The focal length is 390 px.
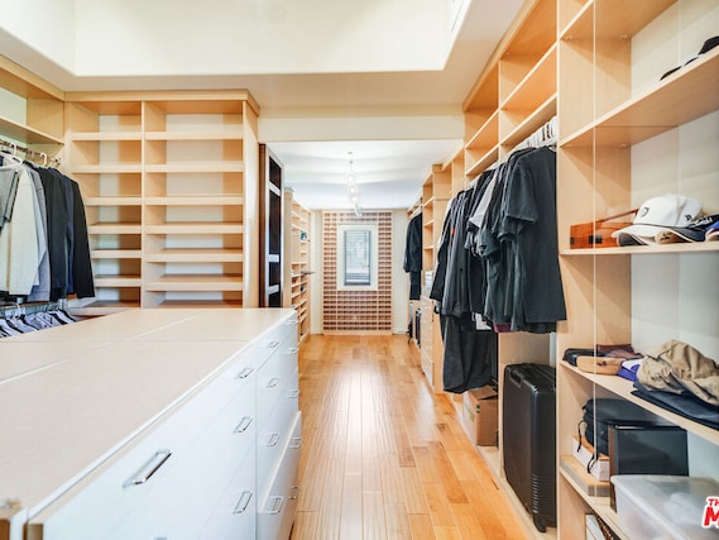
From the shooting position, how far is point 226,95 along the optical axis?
2.65 meters

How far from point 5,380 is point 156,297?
2.10m

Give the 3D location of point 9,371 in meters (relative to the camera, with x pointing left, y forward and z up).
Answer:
(0.80, 0.89, -0.23)

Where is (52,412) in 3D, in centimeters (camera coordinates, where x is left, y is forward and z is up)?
(50, 64, -23)

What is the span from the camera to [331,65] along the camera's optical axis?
2.34 m

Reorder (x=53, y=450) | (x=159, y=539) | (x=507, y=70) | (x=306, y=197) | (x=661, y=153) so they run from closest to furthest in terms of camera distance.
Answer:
(x=53, y=450)
(x=159, y=539)
(x=661, y=153)
(x=507, y=70)
(x=306, y=197)

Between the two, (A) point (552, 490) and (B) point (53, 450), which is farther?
(A) point (552, 490)

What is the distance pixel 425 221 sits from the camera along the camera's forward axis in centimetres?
454

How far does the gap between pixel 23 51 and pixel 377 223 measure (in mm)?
5275

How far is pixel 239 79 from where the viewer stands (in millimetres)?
2466

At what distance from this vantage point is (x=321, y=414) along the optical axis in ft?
10.2

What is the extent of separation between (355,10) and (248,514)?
255cm

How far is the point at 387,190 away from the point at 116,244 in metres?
3.20

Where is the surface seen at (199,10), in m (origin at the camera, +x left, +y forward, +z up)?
(0.98, 2.37, 1.58)

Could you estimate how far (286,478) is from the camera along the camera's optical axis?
1538mm

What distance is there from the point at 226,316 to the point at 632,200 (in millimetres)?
1701

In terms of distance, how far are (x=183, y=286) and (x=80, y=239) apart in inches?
27.6

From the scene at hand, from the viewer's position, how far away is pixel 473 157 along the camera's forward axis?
281cm

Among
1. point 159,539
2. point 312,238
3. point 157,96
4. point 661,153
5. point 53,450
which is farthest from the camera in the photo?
point 312,238

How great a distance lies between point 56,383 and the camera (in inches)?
31.3

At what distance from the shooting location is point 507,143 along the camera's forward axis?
2.12 m

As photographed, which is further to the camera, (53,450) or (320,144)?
(320,144)

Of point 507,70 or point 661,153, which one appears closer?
point 661,153
